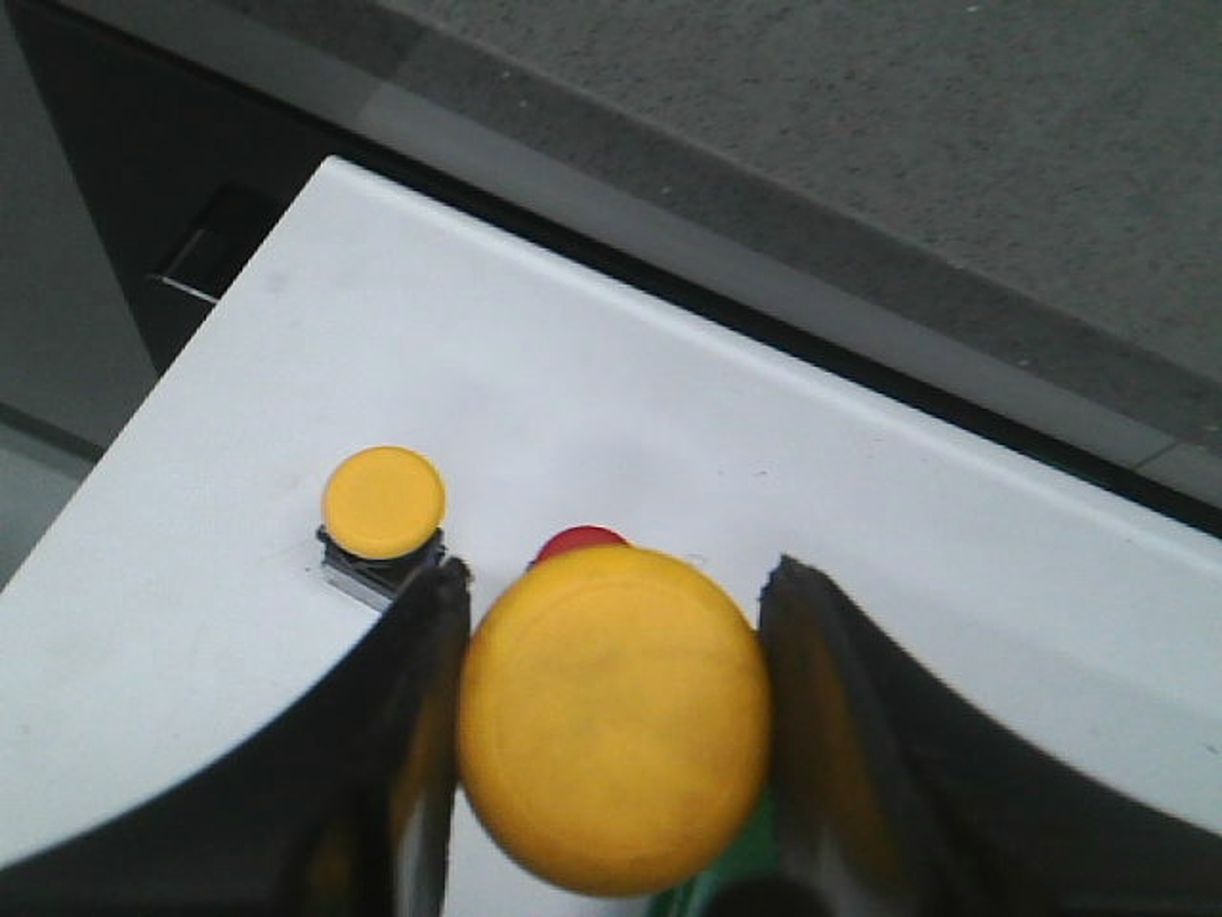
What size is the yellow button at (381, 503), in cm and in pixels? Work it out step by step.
Real size ≈ 3.7 cm
Opposite edges: (323, 503), (443, 503)
Apparent size = 443 - 323 = 120 px
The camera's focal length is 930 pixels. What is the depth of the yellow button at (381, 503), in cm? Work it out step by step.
Depth = focal length × real size / apparent size = 930 × 3.7 / 120 = 28.7 cm
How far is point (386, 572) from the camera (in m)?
0.32
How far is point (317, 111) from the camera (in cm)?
44.3
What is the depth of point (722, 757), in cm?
10.5
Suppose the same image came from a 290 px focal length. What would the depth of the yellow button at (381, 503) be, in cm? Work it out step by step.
Depth = focal length × real size / apparent size = 290 × 3.7 / 120 = 8.9 cm
